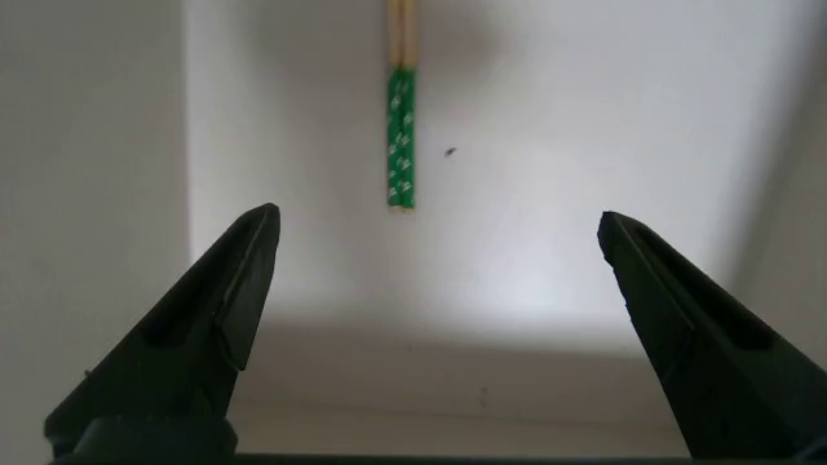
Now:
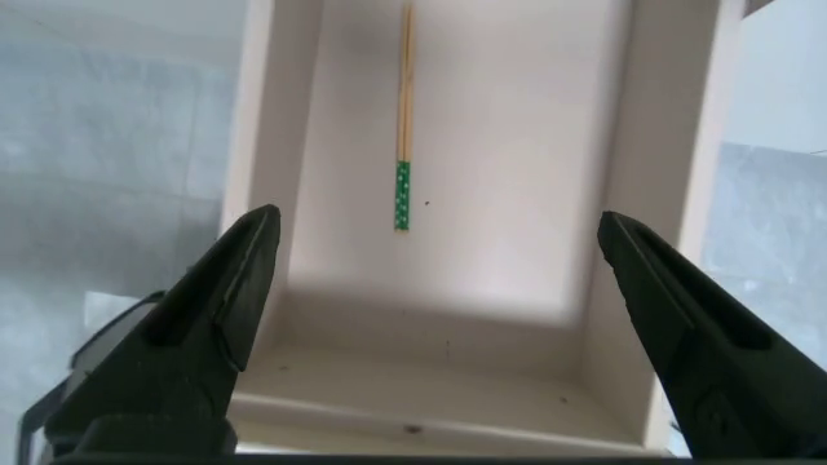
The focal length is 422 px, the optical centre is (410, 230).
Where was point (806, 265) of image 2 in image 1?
out of view
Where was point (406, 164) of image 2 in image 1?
[406, 74]
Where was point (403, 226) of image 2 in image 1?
[405, 200]
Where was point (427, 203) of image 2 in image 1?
[450, 151]
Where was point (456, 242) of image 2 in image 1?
[501, 222]
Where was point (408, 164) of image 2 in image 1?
[412, 76]
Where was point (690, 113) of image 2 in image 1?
out of view
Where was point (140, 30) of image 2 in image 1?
out of view
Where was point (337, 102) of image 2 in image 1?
out of view
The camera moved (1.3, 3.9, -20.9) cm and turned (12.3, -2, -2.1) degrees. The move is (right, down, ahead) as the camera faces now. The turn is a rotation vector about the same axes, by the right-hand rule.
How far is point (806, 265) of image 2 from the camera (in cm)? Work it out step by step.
In image 1: out of view, so can't triangulate
Depth by eye: about 85.7 cm
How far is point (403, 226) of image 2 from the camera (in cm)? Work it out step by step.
In image 1: (405, 200)
Lens distortion: small
Corrected for the turn = (405, 200) rotated by (-12.3, 2, 2.1) degrees = (419, 291)
Disparity in y = 291 - 226 = 65 px
Pixels from centre = 291 - 230 = 61 px
Depth = (focal length * move down - pixels from centre * move ahead) / disparity = (422 * 3.9 - 61 * (-20.9)) / 65 = (1645.8 - (-1274.9)) / 65 = 2920.7 / 65 = 44.9 cm
